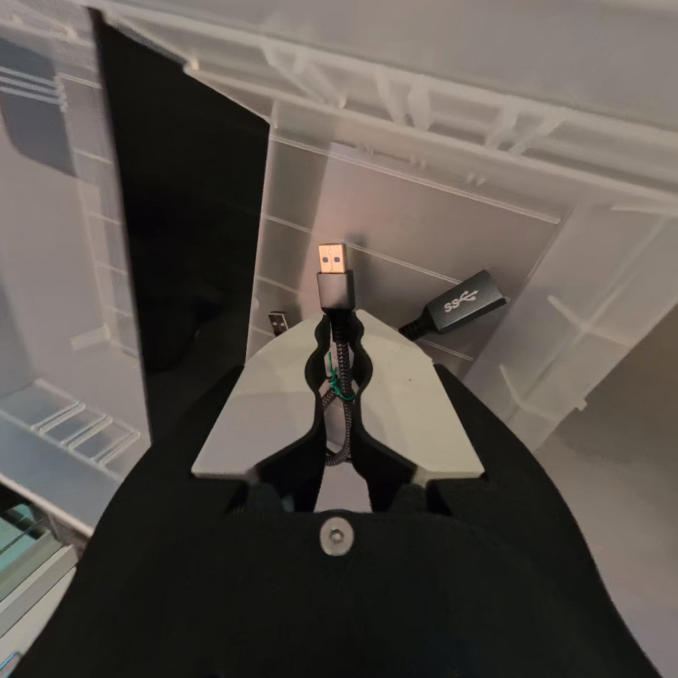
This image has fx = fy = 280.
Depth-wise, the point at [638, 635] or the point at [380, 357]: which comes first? point at [380, 357]
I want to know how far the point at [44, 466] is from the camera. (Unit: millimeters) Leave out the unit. 161
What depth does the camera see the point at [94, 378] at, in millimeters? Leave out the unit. 212
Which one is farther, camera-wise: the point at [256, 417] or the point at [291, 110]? point at [291, 110]
